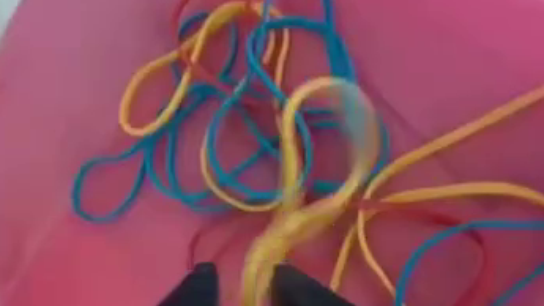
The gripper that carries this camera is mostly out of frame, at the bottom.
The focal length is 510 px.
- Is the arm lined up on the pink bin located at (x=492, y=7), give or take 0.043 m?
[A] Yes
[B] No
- [B] No
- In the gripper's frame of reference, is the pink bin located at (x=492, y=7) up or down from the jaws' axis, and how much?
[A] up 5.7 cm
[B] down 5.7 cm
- [A] up 5.7 cm
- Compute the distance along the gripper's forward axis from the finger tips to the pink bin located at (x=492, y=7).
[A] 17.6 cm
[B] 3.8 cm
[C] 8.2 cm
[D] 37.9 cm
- [C] 8.2 cm
